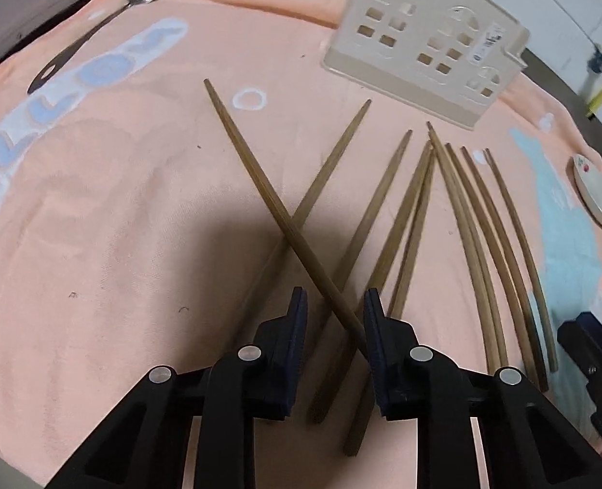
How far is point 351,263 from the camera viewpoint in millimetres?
160

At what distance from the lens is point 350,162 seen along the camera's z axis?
0.196m

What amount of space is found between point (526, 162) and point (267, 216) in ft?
1.187

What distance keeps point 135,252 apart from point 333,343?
105mm

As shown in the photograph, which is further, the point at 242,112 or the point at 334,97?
the point at 334,97

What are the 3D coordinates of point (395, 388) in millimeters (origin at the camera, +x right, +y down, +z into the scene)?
(23, 38, 68)

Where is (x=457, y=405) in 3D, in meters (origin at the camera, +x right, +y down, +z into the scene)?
(0.035, 0.038, 0.055)

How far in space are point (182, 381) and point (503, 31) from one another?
0.328 meters

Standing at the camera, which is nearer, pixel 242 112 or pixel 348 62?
pixel 242 112

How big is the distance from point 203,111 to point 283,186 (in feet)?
0.271

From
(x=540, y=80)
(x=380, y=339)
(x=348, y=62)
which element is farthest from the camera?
(x=540, y=80)

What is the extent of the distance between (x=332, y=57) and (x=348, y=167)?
0.135 meters

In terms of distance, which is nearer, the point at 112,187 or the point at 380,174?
the point at 112,187

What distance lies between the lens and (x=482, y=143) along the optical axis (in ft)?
0.920

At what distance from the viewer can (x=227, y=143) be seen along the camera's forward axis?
0.175 meters

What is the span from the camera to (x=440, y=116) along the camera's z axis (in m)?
0.270

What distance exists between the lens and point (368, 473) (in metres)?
0.108

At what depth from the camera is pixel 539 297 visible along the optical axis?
0.190 meters

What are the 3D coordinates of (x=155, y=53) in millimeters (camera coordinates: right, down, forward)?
(-137, -165, 202)

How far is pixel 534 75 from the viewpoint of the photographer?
31.2 centimetres

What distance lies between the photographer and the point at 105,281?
118 mm

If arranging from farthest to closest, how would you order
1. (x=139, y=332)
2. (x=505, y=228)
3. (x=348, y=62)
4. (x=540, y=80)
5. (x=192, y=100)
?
1. (x=540, y=80)
2. (x=348, y=62)
3. (x=505, y=228)
4. (x=192, y=100)
5. (x=139, y=332)

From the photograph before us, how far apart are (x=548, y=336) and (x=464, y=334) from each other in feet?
0.349
